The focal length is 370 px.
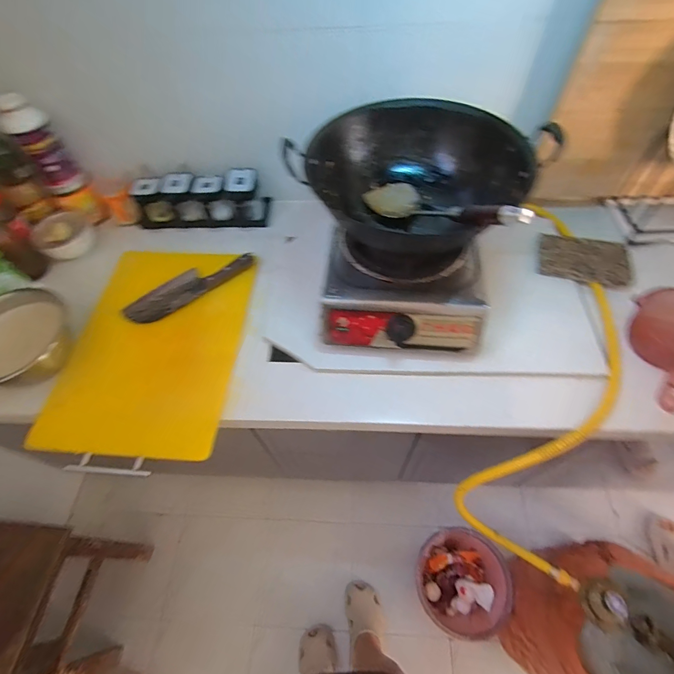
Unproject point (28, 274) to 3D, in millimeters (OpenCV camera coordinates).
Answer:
(-687, -139, 831)

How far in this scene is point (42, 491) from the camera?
1113mm

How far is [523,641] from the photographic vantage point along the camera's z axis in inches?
35.45

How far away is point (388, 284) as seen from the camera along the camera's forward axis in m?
0.68

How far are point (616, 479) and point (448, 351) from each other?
122.0 centimetres

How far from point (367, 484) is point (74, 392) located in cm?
100.8

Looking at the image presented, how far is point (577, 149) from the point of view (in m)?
0.75

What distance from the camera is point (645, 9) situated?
574mm

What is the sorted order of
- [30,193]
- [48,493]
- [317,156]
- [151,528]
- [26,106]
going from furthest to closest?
[151,528]
[48,493]
[30,193]
[26,106]
[317,156]

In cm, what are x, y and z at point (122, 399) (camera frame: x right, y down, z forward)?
(-40.7, 11.8, 70.6)

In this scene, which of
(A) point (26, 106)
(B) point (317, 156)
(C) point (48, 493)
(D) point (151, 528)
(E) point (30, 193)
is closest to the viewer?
(B) point (317, 156)

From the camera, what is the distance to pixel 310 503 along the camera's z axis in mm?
1344

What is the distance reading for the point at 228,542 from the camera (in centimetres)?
128.8

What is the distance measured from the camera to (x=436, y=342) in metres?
0.67

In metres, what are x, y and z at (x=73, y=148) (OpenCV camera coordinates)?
(-0.600, -0.429, 0.847)

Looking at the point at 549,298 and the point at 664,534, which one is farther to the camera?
the point at 664,534

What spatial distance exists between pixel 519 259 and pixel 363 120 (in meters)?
0.44

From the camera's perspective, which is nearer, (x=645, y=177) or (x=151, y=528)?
(x=645, y=177)

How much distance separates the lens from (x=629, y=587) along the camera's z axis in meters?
0.73

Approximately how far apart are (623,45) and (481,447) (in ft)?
3.45

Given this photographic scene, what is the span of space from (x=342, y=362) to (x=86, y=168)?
786mm

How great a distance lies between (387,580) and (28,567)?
98.8 cm
